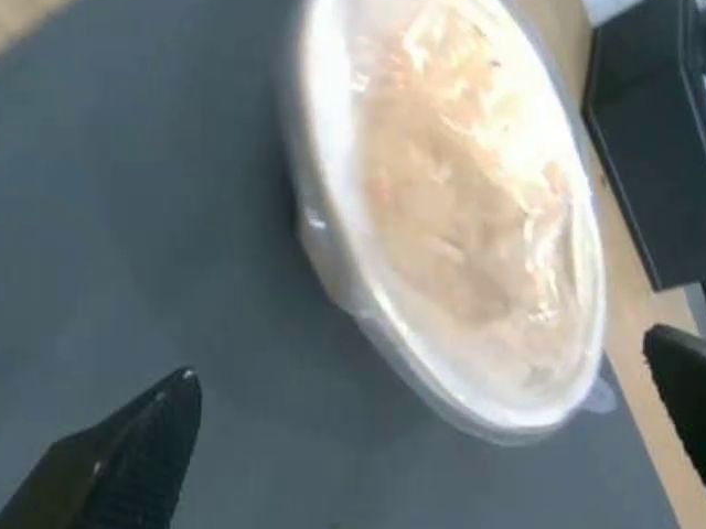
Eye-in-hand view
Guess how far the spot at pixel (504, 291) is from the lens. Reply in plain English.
The camera sees the spot at pixel (504, 291) at a depth of 27.2 cm.
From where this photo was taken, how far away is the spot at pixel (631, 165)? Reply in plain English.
In this image, the depth of the spot at pixel (631, 165) is roughly 50.4 cm.
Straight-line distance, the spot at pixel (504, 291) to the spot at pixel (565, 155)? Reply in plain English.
The estimated distance from the spot at pixel (565, 155) to the spot at pixel (504, 291) is 6.3 cm.
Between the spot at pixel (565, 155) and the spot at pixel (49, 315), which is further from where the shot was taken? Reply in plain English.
Of the spot at pixel (49, 315) and the spot at pixel (565, 155), the more distant from the viewpoint is the spot at pixel (565, 155).
